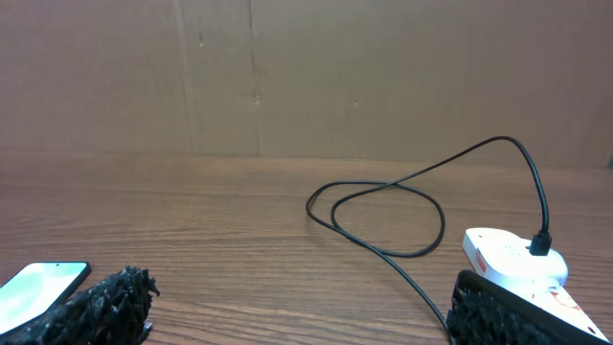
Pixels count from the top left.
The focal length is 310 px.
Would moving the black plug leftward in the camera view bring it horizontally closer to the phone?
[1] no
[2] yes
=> [2] yes
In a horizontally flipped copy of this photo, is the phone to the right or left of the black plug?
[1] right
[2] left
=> [1] right
